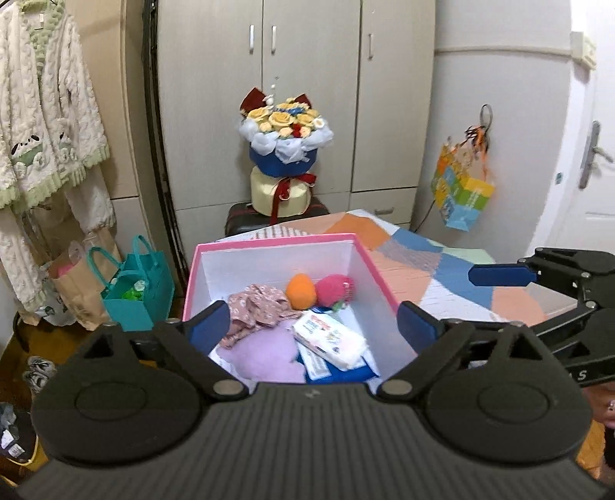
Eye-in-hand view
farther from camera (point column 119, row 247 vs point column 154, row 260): point column 119, row 247
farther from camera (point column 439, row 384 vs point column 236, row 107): point column 236, row 107
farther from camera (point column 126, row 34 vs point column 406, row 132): point column 406, row 132
